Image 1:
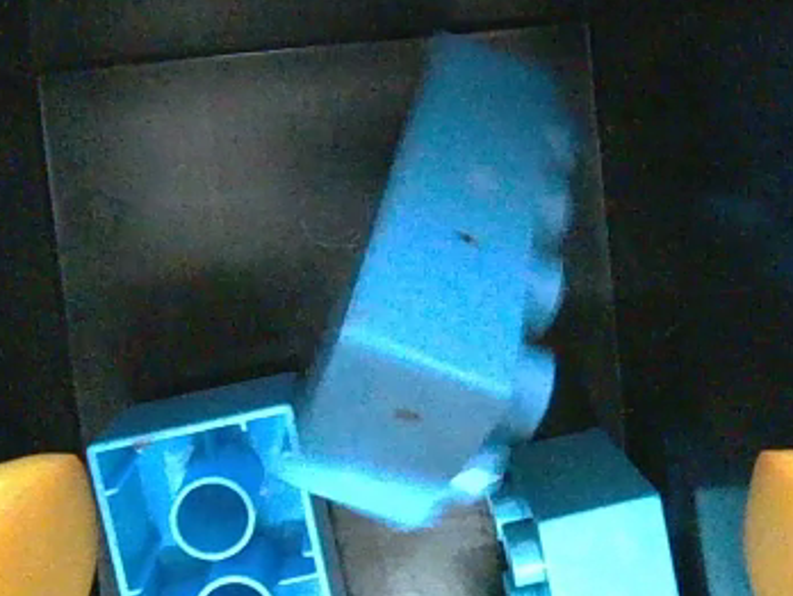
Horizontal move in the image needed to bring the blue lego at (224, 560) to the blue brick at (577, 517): right.
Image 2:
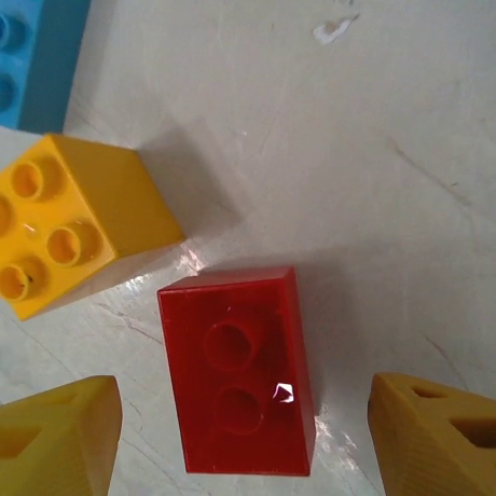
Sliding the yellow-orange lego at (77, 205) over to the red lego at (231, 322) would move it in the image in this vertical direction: down.
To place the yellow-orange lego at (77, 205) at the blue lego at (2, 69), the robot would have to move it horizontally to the left in the image.
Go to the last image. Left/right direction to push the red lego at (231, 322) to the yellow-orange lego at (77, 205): left.
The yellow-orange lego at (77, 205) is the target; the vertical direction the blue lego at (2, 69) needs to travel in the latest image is down.
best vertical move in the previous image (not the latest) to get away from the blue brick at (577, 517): up
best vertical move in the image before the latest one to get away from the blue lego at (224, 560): up
